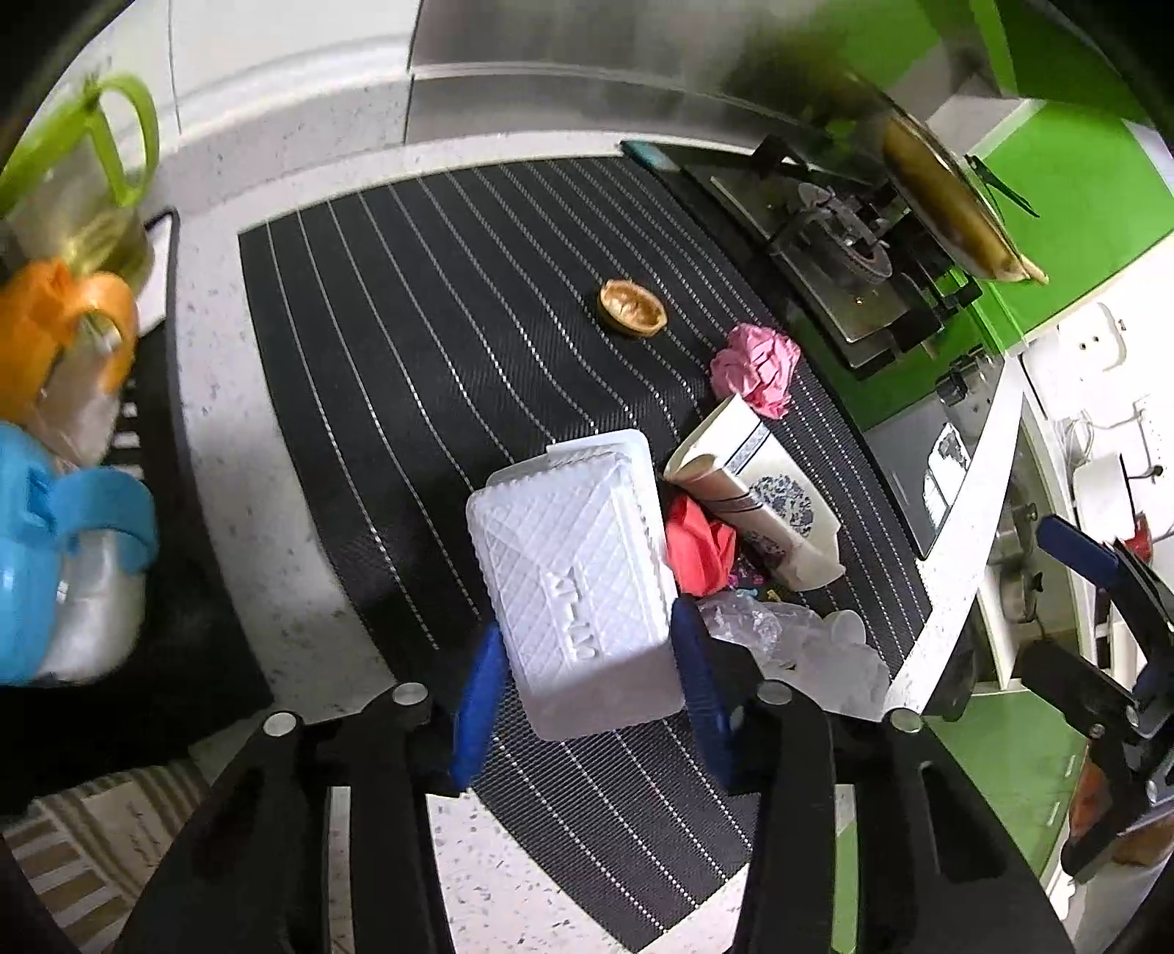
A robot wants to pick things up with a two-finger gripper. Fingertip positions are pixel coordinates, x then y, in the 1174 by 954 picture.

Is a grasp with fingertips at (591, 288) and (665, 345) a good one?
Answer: Yes

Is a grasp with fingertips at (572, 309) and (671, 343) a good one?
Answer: Yes

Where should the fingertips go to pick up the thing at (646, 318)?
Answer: [[577, 291], [671, 349]]

